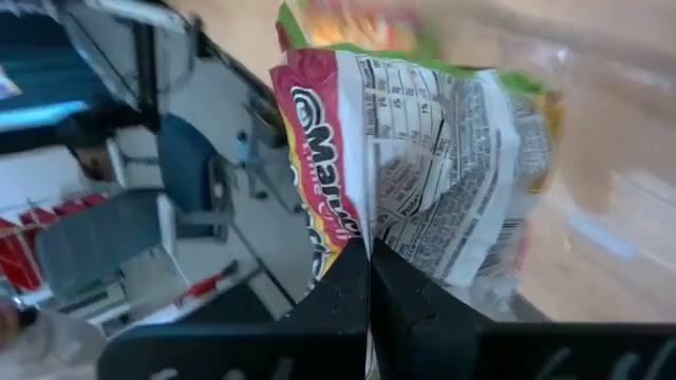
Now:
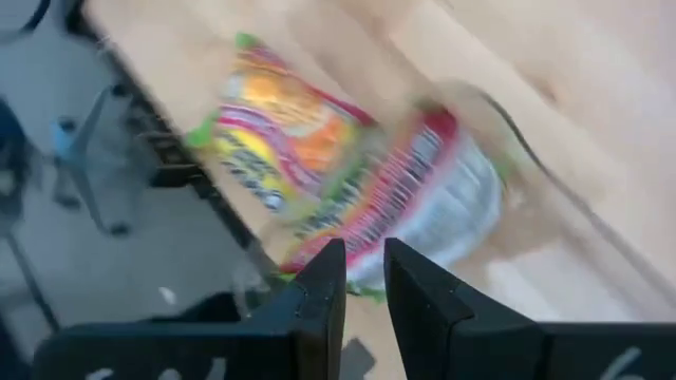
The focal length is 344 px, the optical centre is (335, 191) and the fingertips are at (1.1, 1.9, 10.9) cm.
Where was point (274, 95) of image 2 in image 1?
[337, 31]
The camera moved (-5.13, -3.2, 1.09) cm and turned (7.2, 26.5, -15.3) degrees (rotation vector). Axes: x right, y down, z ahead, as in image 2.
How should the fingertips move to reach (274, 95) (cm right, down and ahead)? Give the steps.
Match in image 1: (337, 31)
Lens distortion: small
Corrected for the turn = (337, 31) rotated by (-7.2, -26.5, 15.3) degrees = (213, 55)
Disparity in x = 213 - 274 = -61 px
Pixels from centre = 213 - 335 = -122 px
Depth = (focal length * move right - pixels from centre * move ahead) / disparity = (344 * (-5.13) - (-122) * 1.09) / (-61) = (-1764.72 - (-132.98)) / (-61) = -1631.74 / (-61) = 26.7 cm
Right of the camera = (x - centre x) * depth / focal length = (274 - 335) * 26.7 / 344 = -4.7 cm
Down from the camera = (y - centre y) * depth / focal length = (95 - 191) * 26.7 / 344 = -7.5 cm
From the fingertips = (right, down, depth) - fingertips = (-4.7, -7.5, 26.7) - (1.1, 1.9, 10.9) = (-5.8, -9.4, 15.8) cm
If I closed now, would that point be between the fingertips? no
